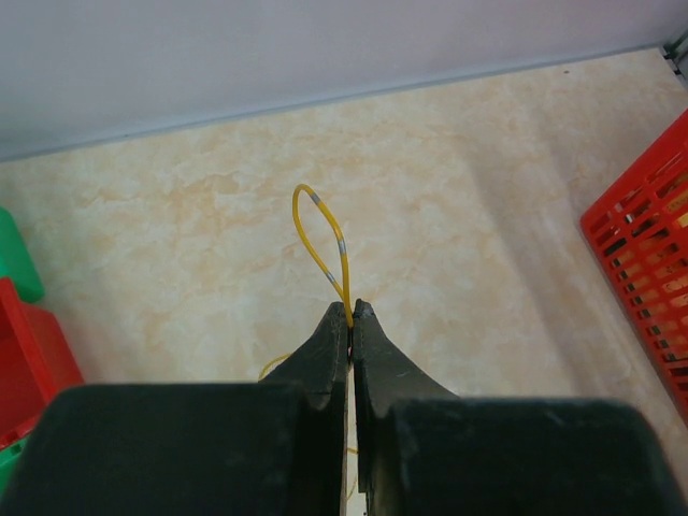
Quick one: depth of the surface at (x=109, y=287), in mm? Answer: 406 millimetres
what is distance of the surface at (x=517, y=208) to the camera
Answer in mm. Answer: 486 millimetres
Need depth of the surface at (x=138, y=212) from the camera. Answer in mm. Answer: 437 millimetres
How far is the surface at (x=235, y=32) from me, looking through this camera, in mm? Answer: 403 millimetres
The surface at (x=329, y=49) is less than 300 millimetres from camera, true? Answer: No
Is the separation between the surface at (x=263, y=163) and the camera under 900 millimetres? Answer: Yes
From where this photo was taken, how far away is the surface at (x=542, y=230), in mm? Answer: 479 millimetres
